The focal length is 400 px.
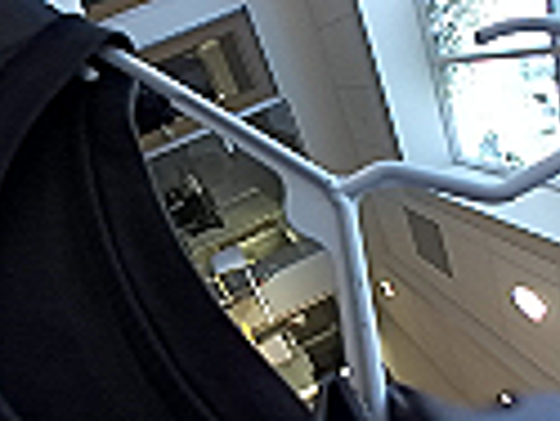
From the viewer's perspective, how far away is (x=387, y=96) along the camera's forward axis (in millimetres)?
3452

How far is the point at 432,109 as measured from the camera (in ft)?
11.849

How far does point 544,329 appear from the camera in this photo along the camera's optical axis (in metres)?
2.723

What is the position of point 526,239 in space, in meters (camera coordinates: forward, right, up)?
(2.626, 1.623, -0.193)

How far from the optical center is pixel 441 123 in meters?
3.681

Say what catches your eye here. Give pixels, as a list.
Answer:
- hanger (347, 230)
- T-shirt (33, 257)

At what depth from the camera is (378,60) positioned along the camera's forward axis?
10.941ft

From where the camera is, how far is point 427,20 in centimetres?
329.8

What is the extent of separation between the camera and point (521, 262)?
273.7cm

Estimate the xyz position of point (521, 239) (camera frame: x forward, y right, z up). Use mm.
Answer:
(2665, 1618, -196)

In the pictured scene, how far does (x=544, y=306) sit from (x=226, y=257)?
2614 millimetres

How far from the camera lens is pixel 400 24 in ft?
10.816
